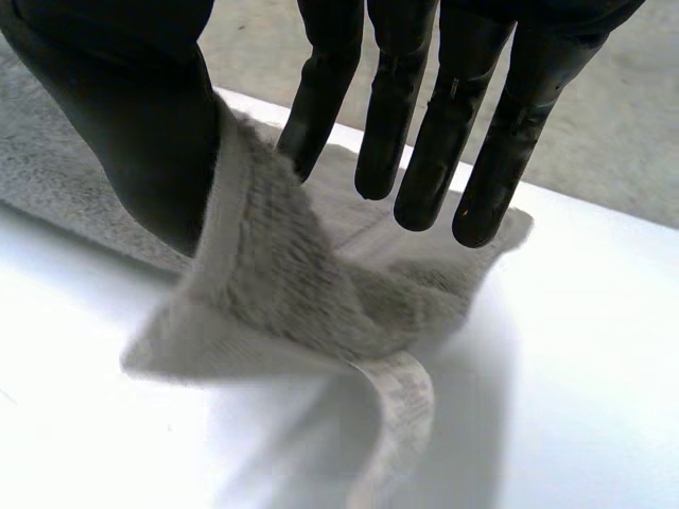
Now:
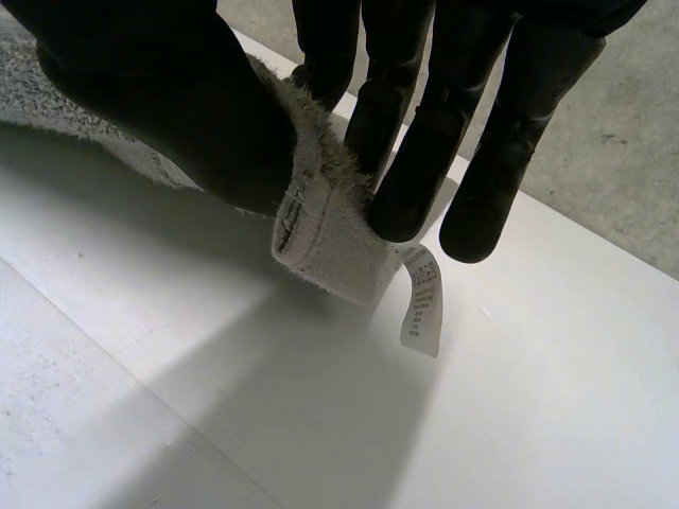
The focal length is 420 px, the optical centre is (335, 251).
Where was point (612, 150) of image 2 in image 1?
out of view
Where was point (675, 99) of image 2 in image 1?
out of view
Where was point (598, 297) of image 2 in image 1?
out of view
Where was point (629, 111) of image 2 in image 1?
out of view
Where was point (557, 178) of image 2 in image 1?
[636, 183]
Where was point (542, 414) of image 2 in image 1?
out of view
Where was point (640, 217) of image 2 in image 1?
out of view
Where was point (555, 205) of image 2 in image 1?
[639, 212]
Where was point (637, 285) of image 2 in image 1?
out of view
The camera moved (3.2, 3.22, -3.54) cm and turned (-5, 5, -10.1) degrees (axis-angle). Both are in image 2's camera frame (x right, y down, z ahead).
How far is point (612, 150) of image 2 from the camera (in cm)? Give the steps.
In image 1: out of view, so can't triangulate
Depth by eye ~ 51.2 cm
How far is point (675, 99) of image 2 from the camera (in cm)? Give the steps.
In image 1: out of view, so can't triangulate
Depth by eye ~ 46.8 cm
